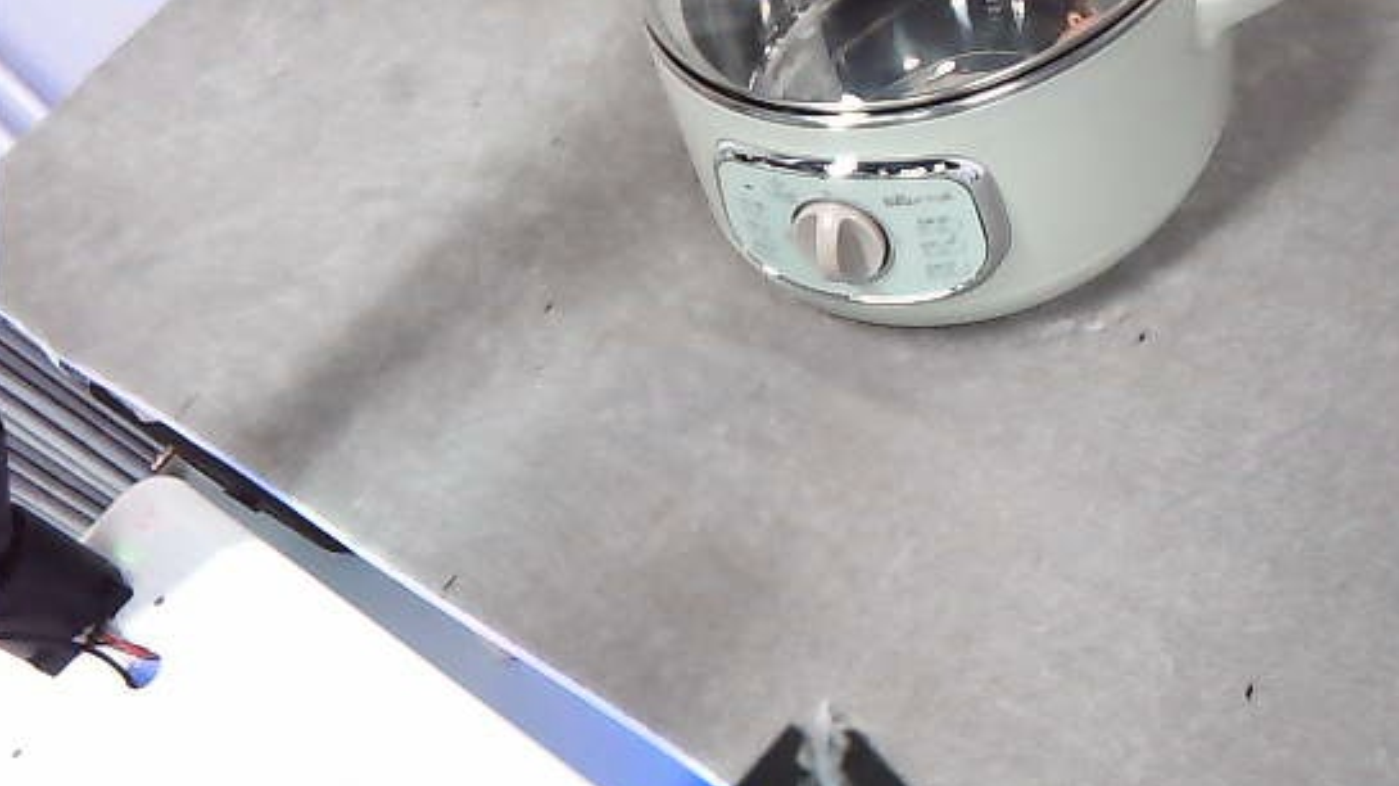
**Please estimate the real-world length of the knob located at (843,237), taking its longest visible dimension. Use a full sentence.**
Based on the photo, the length of the knob located at (843,237) is estimated at 1.5 inches.

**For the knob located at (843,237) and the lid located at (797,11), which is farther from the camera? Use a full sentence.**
Between the knob located at (843,237) and the lid located at (797,11), the one lying at greater depth is the lid.

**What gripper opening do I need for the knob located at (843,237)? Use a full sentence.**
The knob located at (843,237) measures 1.1 inches across.

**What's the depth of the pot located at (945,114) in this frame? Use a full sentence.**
The pot located at (945,114) sits 15.8 inches from the camera.

